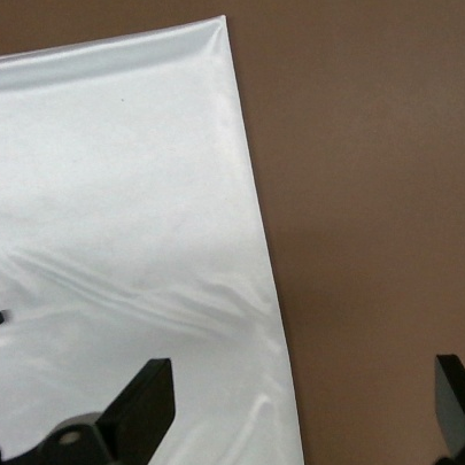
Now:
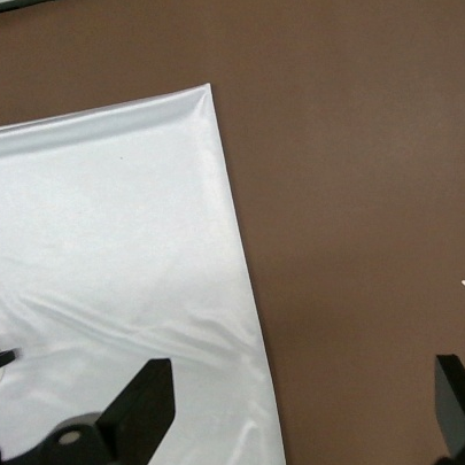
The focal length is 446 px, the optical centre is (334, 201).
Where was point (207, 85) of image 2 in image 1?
[221, 17]
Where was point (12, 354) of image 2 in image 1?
[0, 316]
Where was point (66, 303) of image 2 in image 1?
[60, 262]
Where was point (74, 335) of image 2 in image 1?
[69, 297]
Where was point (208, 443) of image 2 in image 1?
[216, 418]
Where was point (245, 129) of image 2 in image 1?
[264, 70]
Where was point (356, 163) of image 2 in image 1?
[390, 114]
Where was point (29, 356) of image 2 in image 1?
[19, 319]
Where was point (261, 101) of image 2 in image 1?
[283, 39]
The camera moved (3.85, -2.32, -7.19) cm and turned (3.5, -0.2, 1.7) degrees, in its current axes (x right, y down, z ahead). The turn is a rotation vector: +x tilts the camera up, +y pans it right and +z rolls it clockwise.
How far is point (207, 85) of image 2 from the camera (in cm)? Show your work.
In image 1: (221, 17)
Lens distortion: small
Without the rotation = (221, 17) rotated by (-3.5, 0.2, -1.7) degrees = (220, 52)
Disparity in y = 52 − 85 = -33 px
Pixels from centre = 52 − 201 = -149 px
Depth = (focal length × move down − pixels from centre × move ahead) / disparity = (446 × (-2.32) − (-149) × (-7.19)) / (-33) = (-1034.72 − 1071.31) / (-33) = -2106.03 / (-33) = 63.8 cm
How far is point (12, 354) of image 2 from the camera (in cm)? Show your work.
In image 1: (0, 316)
Lens distortion: too large to triangulate
Depth ≈ 62.4 cm
